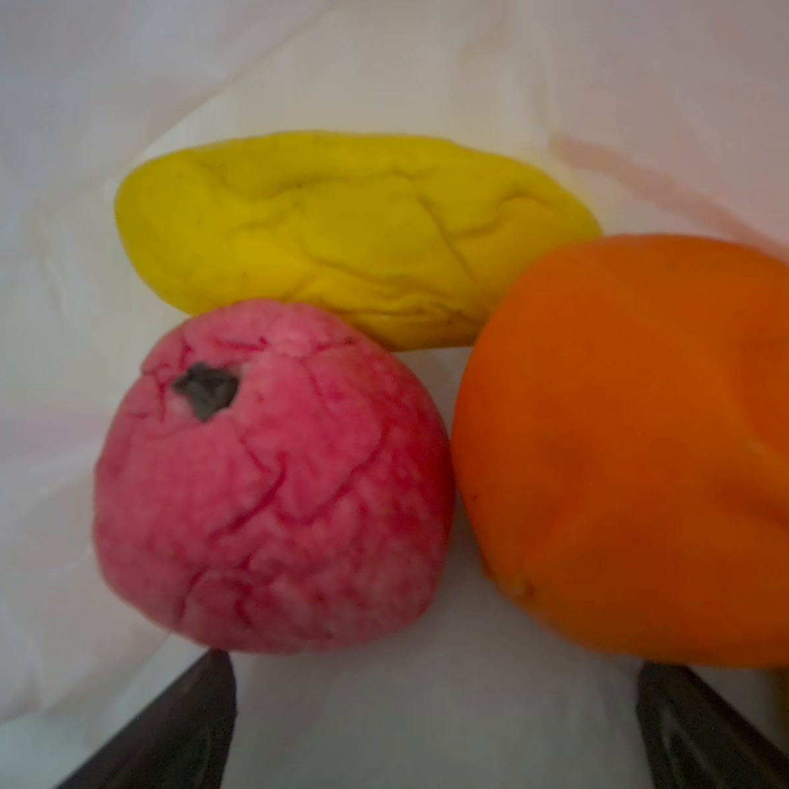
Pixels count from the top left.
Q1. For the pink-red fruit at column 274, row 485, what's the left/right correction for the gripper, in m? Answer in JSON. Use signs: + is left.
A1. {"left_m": 0.025}

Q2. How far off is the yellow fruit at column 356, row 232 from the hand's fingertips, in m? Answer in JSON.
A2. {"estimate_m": 0.093}

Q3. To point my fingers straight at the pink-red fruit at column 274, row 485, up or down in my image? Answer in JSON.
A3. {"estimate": "up"}

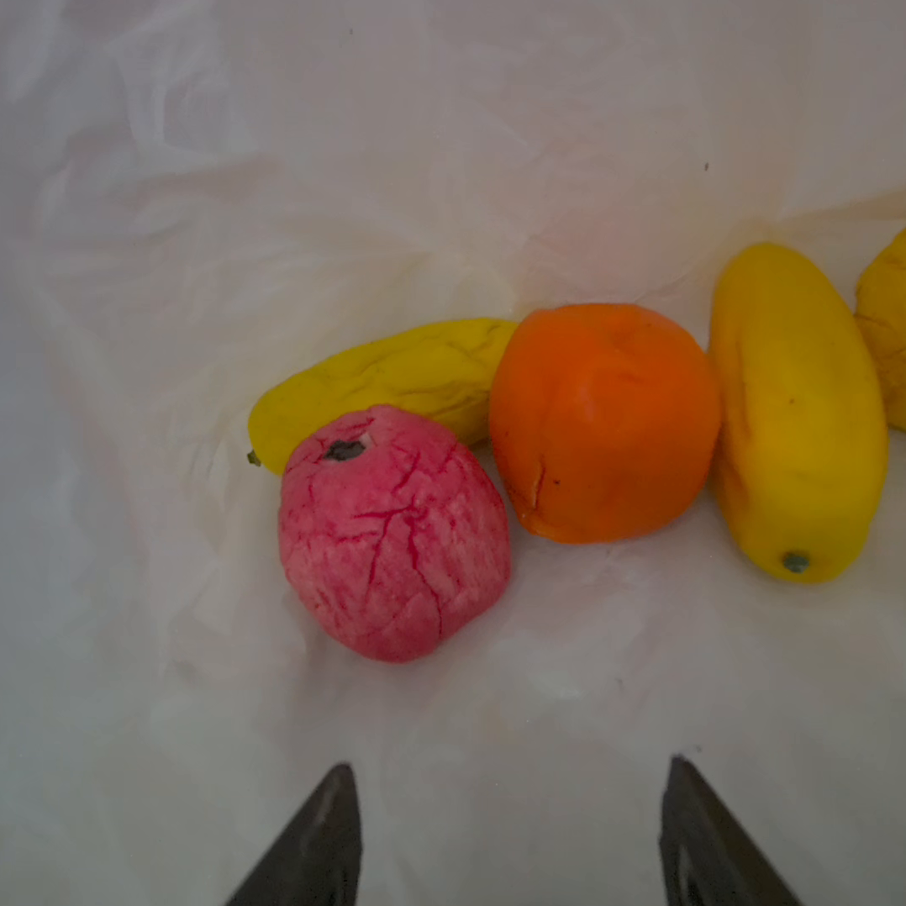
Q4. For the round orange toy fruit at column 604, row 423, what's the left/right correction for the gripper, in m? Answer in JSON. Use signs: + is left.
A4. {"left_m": -0.029}

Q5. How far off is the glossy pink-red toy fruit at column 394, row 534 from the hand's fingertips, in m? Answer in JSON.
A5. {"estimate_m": 0.071}

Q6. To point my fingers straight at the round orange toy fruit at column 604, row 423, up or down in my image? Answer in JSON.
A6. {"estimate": "up"}

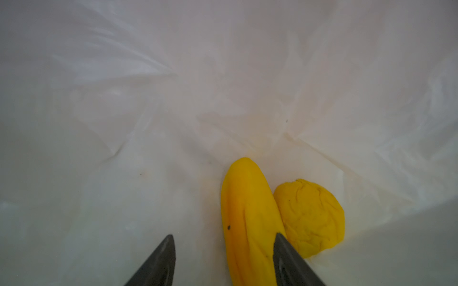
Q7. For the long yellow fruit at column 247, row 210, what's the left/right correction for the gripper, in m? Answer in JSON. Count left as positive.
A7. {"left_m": -0.023}

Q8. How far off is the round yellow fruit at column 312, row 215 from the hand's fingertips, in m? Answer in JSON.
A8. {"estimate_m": 0.109}

